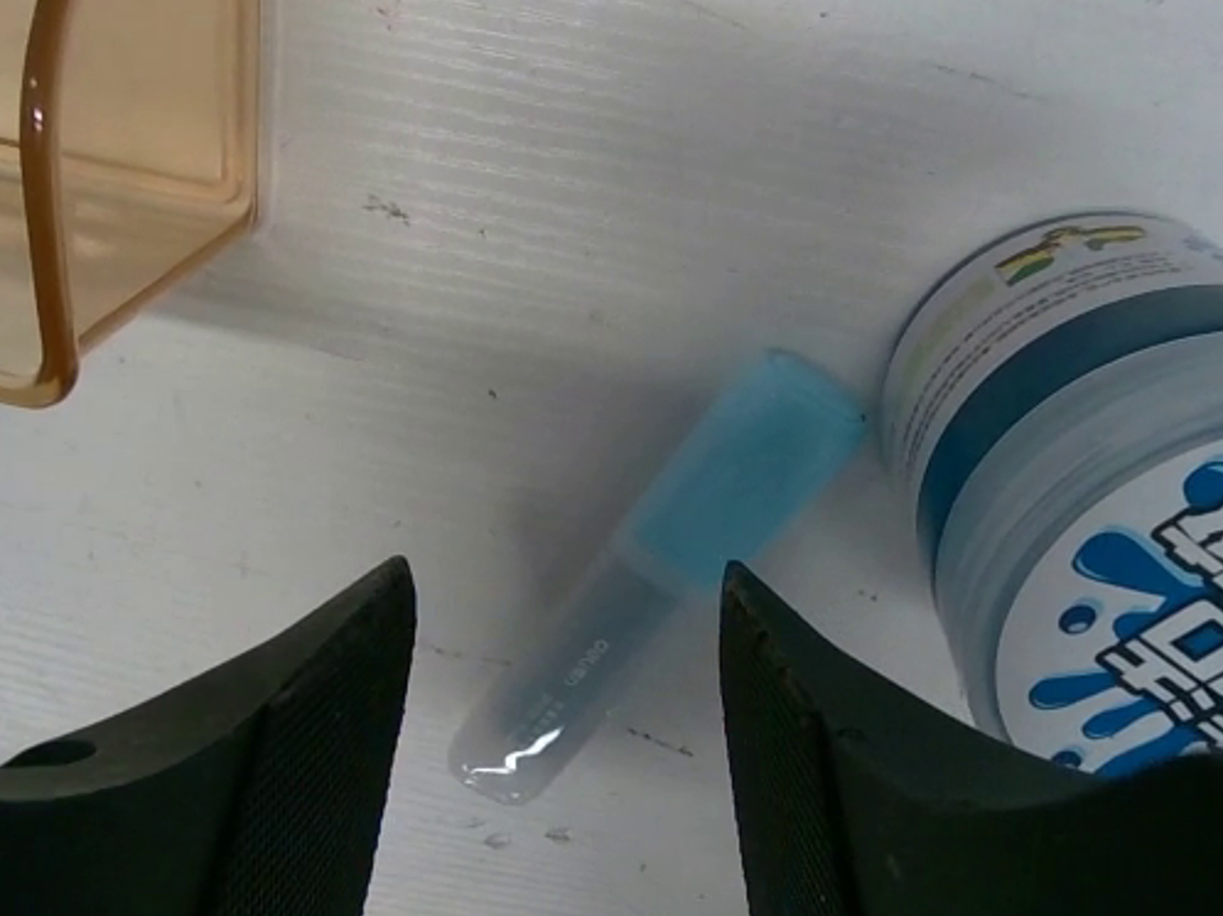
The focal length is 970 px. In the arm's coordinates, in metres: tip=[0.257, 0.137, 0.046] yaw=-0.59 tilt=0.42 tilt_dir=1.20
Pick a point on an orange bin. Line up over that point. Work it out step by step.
Orange bin: at (52, 192)
Where the gripper would land: (591, 474)
Offset right in the image ~ -0.049 m
Offset up in the image ~ 0.064 m
Image right, in the arm's axes = (cos(yaw), sin(yaw)) = (cos(-0.59), sin(-0.59)) = (0.831, -0.556)
Image up, in the arm's axes = (-sin(yaw), cos(yaw)) = (0.556, 0.831)
Move = offset right * image right + offset up * image up = -0.049 * (0.831, -0.556) + 0.064 * (0.556, 0.831) = (-0.005, 0.080) m
Goal = tip + move = (0.257, 0.137) + (-0.005, 0.080) = (0.252, 0.217) m
Length of the move = sqrt((-0.005)**2 + 0.080**2) = 0.080 m
Lined up already (within 0.02 m)? 0.080 >= 0.02, so no
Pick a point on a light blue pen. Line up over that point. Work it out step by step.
Light blue pen: at (666, 573)
Where the gripper would land: (591, 474)
Offset right in the image ~ 0.016 m
Offset up in the image ~ -0.011 m
Image right, in the arm's axes = (cos(yaw), sin(yaw)) = (cos(-0.59), sin(-0.59)) = (0.831, -0.556)
Image up, in the arm's axes = (-sin(yaw), cos(yaw)) = (0.556, 0.831)
Move = offset right * image right + offset up * image up = 0.016 * (0.831, -0.556) + (-0.011) * (0.556, 0.831) = (0.007, -0.018) m
Goal = tip + move = (0.257, 0.137) + (0.007, -0.018) = (0.264, 0.119) m
Length of the move = sqrt(0.007**2 + (-0.018)**2) = 0.019 m
Lined up already (within 0.02 m)? 0.019 < 0.02, so yes
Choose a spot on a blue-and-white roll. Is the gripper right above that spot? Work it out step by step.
Blue-and-white roll: at (1157, 487)
Where the gripper would land: (591, 474)
Offset right in the image ~ 0.066 m
Offset up in the image ~ 0.037 m
Image right, in the arm's axes = (cos(yaw), sin(yaw)) = (cos(-0.59), sin(-0.59)) = (0.831, -0.556)
Image up, in the arm's axes = (-sin(yaw), cos(yaw)) = (0.556, 0.831)
Move = offset right * image right + offset up * image up = 0.066 * (0.831, -0.556) + 0.037 * (0.556, 0.831) = (0.075, -0.006) m
Goal = tip + move = (0.257, 0.137) + (0.075, -0.006) = (0.332, 0.131) m
Length of the move = sqrt(0.075**2 + (-0.006)**2) = 0.075 m
Lined up (within 0.02 m)? 0.075 >= 0.02, so no
